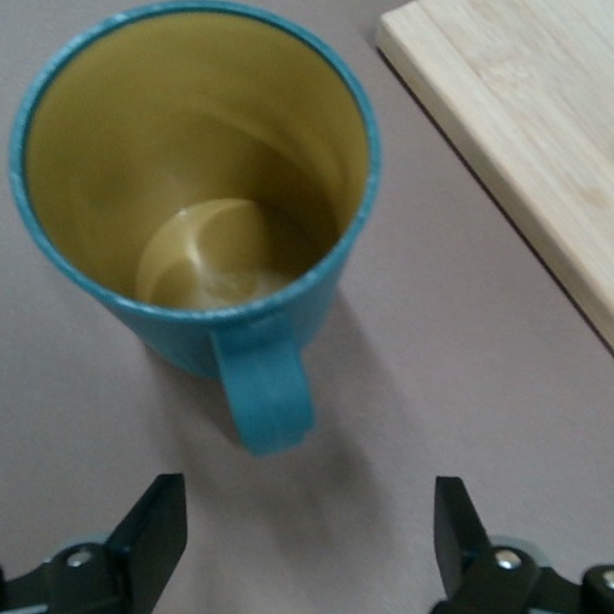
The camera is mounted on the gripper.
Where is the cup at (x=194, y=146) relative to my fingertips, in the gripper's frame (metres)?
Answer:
0.040 m to the left, 0.115 m up and 0.031 m forward
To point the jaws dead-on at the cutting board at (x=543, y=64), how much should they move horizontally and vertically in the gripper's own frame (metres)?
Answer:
0.100 m to the right and 0.164 m up
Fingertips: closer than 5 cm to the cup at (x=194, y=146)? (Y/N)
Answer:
N
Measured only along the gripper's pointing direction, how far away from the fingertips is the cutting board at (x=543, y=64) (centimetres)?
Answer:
9.6 cm
